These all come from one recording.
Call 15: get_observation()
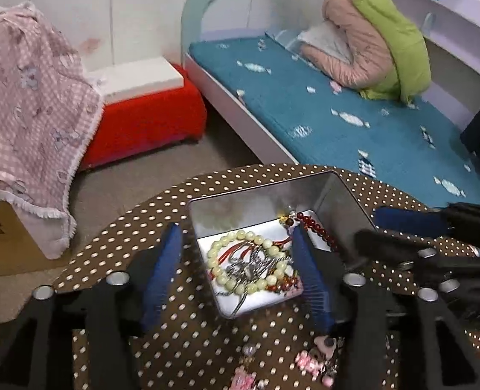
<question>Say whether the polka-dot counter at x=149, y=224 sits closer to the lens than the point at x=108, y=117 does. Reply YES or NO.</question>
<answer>YES</answer>
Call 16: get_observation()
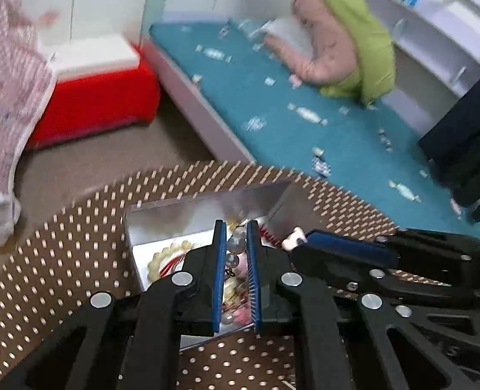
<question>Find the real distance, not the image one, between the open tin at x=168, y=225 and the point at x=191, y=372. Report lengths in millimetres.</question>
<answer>119</answer>
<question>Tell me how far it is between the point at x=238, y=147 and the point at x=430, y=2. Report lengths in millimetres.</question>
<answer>1453</answer>
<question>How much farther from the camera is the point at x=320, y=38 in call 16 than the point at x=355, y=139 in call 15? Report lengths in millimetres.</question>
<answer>160</answer>
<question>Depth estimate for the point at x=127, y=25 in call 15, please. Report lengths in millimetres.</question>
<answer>985</answer>
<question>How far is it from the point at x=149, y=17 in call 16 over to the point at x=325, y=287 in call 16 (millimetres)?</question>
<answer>1405</answer>
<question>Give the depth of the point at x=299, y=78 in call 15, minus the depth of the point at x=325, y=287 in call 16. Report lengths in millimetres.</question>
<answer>1038</answer>
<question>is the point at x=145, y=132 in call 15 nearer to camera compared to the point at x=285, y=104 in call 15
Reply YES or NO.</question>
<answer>NO</answer>
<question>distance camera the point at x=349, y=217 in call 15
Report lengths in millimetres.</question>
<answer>233</answer>
